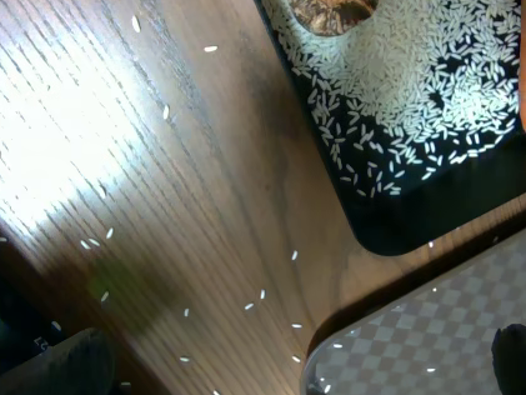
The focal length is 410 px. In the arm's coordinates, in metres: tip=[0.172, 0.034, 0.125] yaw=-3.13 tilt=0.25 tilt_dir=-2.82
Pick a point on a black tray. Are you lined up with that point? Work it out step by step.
Black tray: at (401, 235)
Where the gripper would land: (243, 175)
Error right in the image ≈ 0.079 m
Error up in the image ≈ -0.028 m
Image right, in the arm's axes = (cos(yaw), sin(yaw)) = (cos(-3.13), sin(-3.13)) = (-1.000, -0.012)
Image up, in the arm's axes = (-sin(yaw), cos(yaw)) = (0.012, -1.000)
Move = error right · image right + error up · image up = 0.079 · (-1.000, -0.012) + (-0.028) · (0.012, -1.000) = (-0.079, 0.027) m
Goal = tip + move = (0.172, 0.034) + (-0.079, 0.027) = (0.093, 0.061) m
Length of the move = √((-0.079)² + 0.027²) = 0.083 m
Lined up (within 0.02 m)? 0.083 ≥ 0.02, so no
